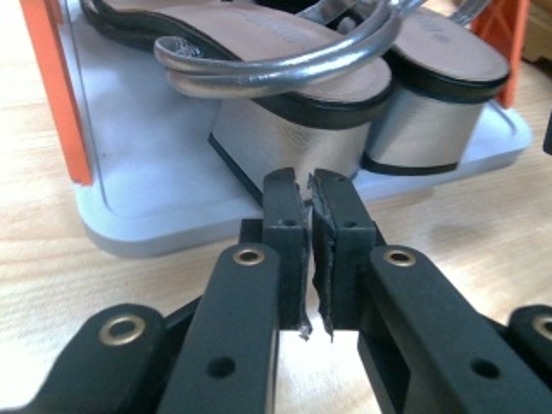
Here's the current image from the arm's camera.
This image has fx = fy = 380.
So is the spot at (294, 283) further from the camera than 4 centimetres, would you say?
yep
